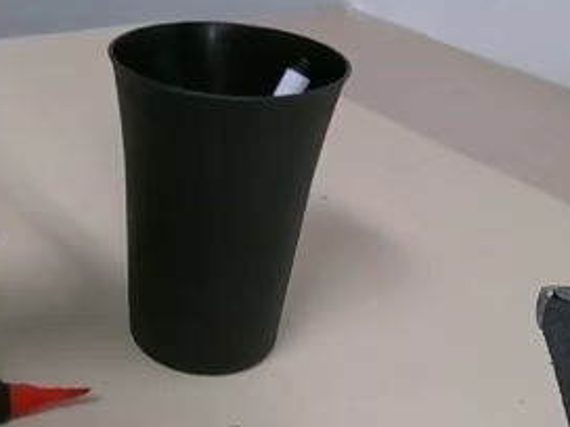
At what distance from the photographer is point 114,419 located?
0.275 meters

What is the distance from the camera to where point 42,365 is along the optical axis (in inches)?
11.64

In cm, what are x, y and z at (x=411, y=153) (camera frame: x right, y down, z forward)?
(7.4, -3.5, 51.5)

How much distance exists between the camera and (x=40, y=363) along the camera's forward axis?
0.973 ft

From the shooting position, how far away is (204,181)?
0.259 metres

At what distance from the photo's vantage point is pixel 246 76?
0.313 metres

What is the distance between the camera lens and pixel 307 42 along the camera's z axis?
296 millimetres

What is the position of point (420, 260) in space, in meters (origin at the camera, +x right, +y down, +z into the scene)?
(0.061, 0.022, 0.393)

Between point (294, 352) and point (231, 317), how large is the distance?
3.9 cm

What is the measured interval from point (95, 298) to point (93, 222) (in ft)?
0.208

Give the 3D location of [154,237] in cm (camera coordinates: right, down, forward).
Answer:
(-4.4, 0.8, 27.6)

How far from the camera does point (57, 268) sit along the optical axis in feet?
1.158

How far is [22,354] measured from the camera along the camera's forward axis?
0.981ft

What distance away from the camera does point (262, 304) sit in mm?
303
